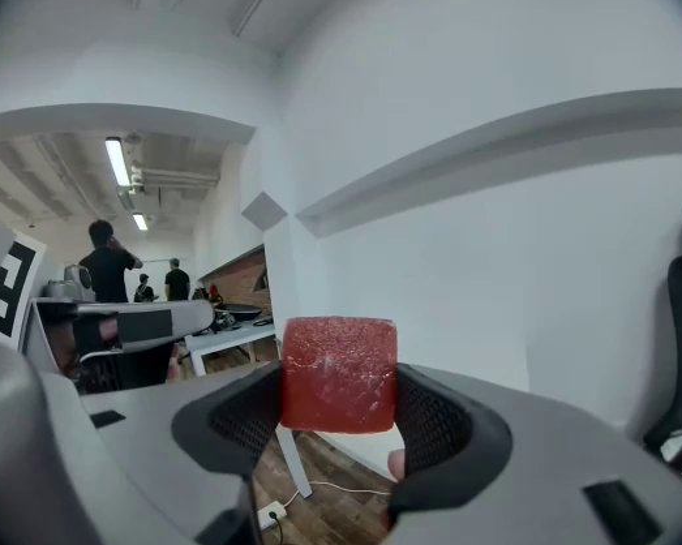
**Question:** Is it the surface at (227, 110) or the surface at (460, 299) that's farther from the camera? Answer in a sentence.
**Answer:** For the surface at (227, 110) versus the surface at (460, 299), the deeper object is the surface at (227, 110).

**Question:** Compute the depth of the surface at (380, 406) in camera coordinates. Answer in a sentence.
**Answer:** From where the picture was taken, the surface at (380, 406) is about 0.101 m away.

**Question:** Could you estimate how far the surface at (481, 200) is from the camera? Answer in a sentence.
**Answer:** From the viewpoint of this photo, the surface at (481, 200) is 0.568 m away.

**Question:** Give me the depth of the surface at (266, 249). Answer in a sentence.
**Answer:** Looking through the camera, the surface at (266, 249) is about 1.337 m away.

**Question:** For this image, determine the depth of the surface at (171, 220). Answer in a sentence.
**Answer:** From where the picture was taken, the surface at (171, 220) is about 4.108 m away.

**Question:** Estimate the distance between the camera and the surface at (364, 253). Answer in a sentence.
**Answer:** The distance from the camera to the surface at (364, 253) is 0.960 m.

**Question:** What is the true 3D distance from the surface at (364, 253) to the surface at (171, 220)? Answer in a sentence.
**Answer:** The surface at (364, 253) and the surface at (171, 220) are 5.629 m apart.

